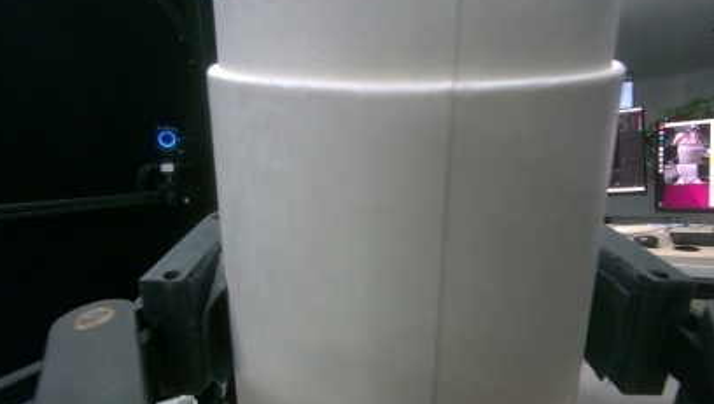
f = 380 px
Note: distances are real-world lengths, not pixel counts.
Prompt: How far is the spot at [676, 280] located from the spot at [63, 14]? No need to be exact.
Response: ~1467 millimeters

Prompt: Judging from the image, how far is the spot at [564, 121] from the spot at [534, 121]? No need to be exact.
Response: It comes to 5 millimeters.

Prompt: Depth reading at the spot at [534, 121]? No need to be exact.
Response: Maybe 45 millimeters.

